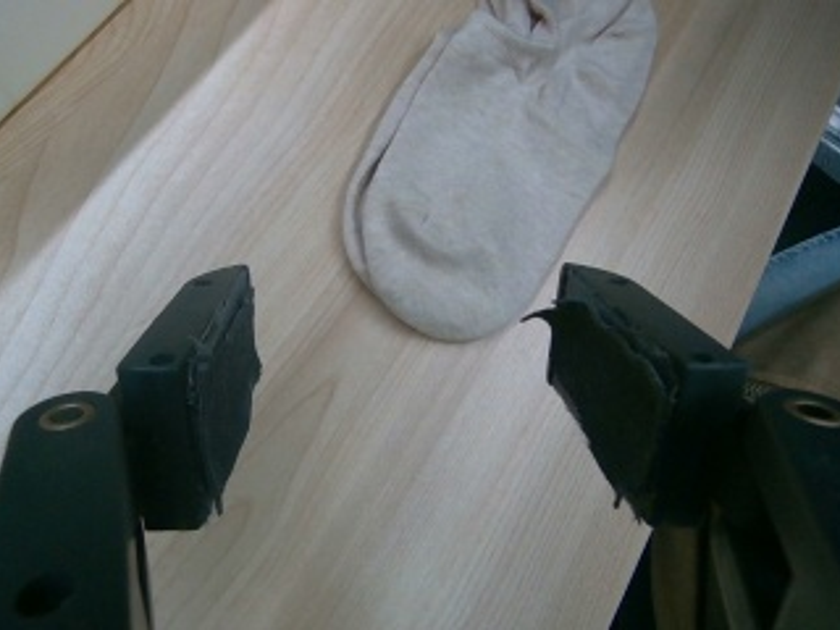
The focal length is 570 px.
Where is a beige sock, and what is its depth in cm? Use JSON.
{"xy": [486, 161], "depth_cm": 23.1}
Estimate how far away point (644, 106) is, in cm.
25.2
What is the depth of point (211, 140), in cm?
21.4
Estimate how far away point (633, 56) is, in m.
0.257
